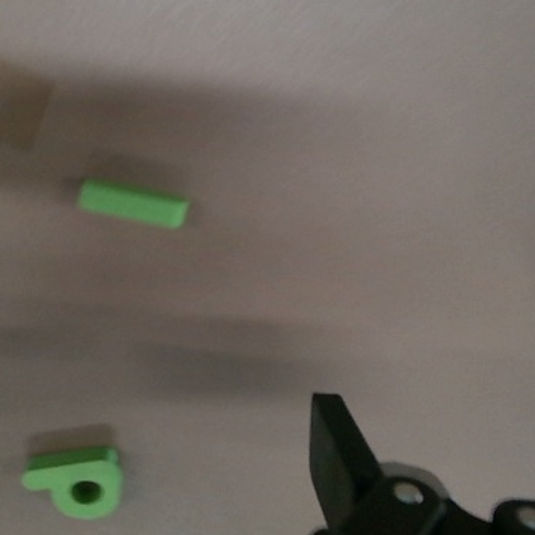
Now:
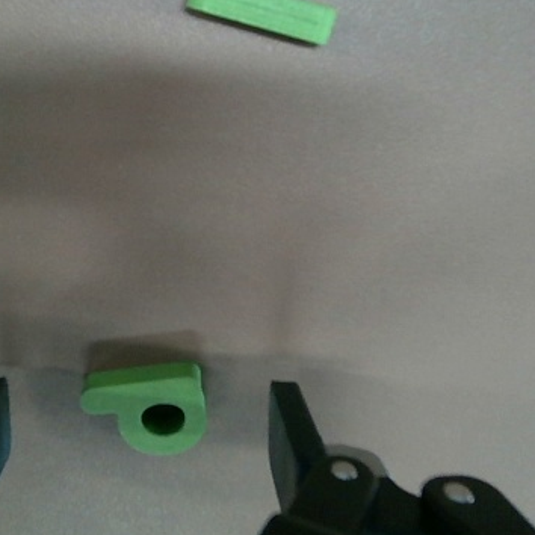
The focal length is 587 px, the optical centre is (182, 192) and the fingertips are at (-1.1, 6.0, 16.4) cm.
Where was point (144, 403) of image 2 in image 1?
[71, 481]
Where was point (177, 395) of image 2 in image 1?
[96, 473]
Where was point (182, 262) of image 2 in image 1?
[97, 371]
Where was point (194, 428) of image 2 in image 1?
[112, 497]
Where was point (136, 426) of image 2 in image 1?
[66, 498]
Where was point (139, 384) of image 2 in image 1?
[66, 466]
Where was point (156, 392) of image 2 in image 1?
[79, 472]
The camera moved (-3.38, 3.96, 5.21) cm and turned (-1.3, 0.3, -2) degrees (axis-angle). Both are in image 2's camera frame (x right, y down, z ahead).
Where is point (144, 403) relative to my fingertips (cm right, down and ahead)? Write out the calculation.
Same point in image 1: (71, 481)
Lens distortion: small
Without the rotation = (71, 481) rotated by (1.3, -0.3, 2) degrees = (59, 461)
Parallax in x = 59 - 144 = -85 px
Pixels from centre = 59 - 182 = -123 px
Depth = (focal length * move right - pixels from centre * move ahead) / parallax = (587 * (-3.38) - (-123) * 5.21) / (-85) = (-1984.06 - (-640.83)) / (-85) = -1343.23 / (-85) = 15.8 cm
Right of the camera = (x - centre x) * depth / focal length = (144 - 182) * 15.8 / 587 = -1.0 cm
Down from the camera = (y - centre y) * depth / focal length = (403 - 192) * 15.8 / 587 = 5.7 cm
Offset = (right, down, depth) - fingertips = (-1.0, 5.7, 15.8) - (-1.1, 6.0, 16.4) = (0.1, -0.3, -0.6) cm
Between the fingers? yes
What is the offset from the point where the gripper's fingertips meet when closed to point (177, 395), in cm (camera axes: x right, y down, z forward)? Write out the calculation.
Same point in image 1: (96, 473)
Lens distortion: small
Without the rotation = (96, 473) rotated by (1.3, -0.3, 2) degrees = (84, 454)
Parallax in x = 84 - 177 = -93 px
Pixels from centre = 84 - 182 = -98 px
Depth = (focal length * move right - pixels from centre * move ahead) / parallax = (587 * (-3.38) - (-98) * 5.21) / (-93) = (-1984.06 - (-510.58)) / (-93) = -1473.48 / (-93) = 15.8 cm
Right of the camera = (x - centre x) * depth / focal length = (177 - 182) * 15.8 / 587 = -0.1 cm
Down from the camera = (y - centre y) * depth / focal length = (395 - 192) * 15.8 / 587 = 5.5 cm
Offset = (right, down, depth) - fingertips = (-0.1, 5.5, 15.8) - (-1.1, 6.0, 16.4) = (1.0, -0.5, -0.6) cm
Between the fingers? yes
